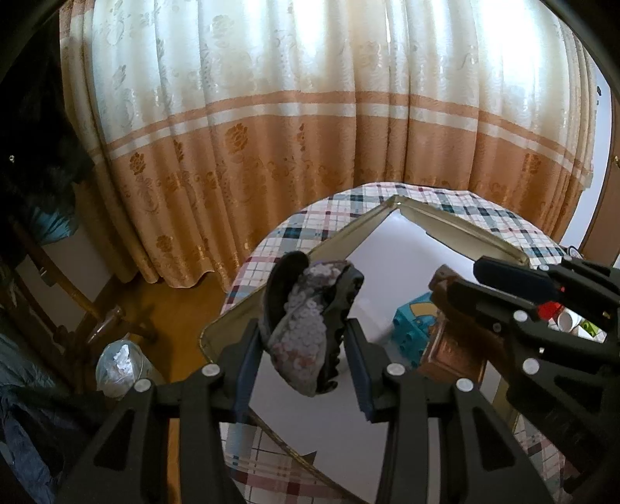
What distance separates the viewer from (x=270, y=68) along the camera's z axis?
1.421ft

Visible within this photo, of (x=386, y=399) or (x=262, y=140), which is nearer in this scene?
(x=386, y=399)

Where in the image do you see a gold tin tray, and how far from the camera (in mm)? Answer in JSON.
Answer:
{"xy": [457, 225], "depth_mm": 244}

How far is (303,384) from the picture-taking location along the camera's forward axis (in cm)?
9.2

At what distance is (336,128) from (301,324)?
560mm

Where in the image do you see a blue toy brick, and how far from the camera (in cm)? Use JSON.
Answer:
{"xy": [413, 330], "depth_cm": 15.0}

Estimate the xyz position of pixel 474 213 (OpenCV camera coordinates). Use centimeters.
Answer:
(30.2, -9.2, 33.2)

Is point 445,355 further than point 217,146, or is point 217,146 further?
point 217,146

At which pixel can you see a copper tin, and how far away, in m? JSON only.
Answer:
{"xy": [453, 355], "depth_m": 0.112}

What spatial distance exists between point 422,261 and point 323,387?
206 mm

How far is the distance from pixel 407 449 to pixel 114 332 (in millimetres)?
975

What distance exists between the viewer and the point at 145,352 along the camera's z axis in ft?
2.60

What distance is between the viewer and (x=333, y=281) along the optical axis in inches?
4.53

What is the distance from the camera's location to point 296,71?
41.9 centimetres

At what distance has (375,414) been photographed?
6.3 centimetres

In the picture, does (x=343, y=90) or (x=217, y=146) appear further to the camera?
(x=217, y=146)

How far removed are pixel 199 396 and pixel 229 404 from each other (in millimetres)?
10

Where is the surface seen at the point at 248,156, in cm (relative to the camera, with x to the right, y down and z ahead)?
(-15.5, -31.0, 61.7)

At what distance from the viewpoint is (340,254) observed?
0.768ft

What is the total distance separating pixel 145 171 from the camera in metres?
0.64
